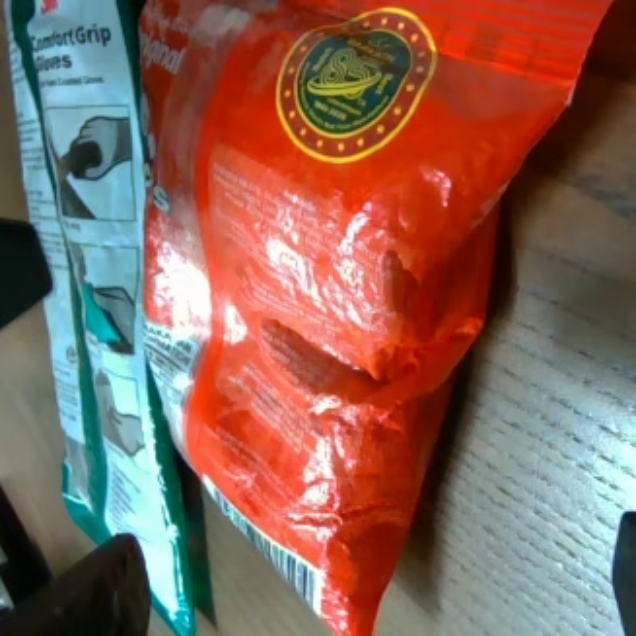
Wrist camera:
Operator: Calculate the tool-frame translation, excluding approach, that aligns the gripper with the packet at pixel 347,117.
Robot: 0.3 cm to the left, then 6.3 cm up
